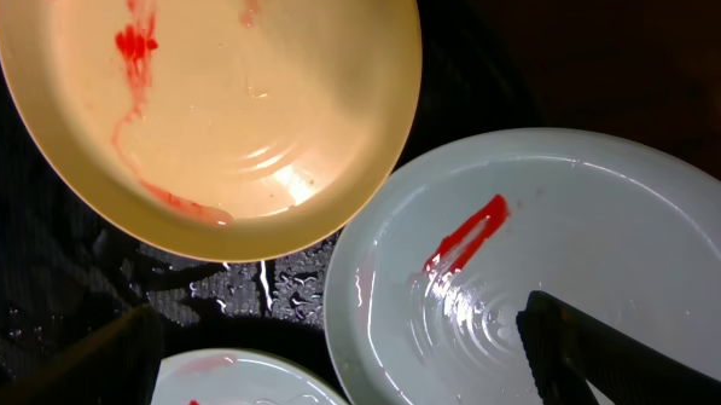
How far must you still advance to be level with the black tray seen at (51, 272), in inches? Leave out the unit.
4.6

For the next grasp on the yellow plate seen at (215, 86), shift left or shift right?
left

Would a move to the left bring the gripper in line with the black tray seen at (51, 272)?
Yes.

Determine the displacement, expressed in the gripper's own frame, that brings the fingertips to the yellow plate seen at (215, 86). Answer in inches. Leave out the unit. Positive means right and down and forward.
-2.2, -1.5, 4.5

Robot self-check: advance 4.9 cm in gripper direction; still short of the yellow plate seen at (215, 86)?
Yes.

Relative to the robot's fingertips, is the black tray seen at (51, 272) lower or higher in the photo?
Higher.

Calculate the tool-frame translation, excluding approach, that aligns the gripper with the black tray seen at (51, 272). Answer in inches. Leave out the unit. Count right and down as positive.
-6.6, 2.8

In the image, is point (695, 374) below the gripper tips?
Yes.

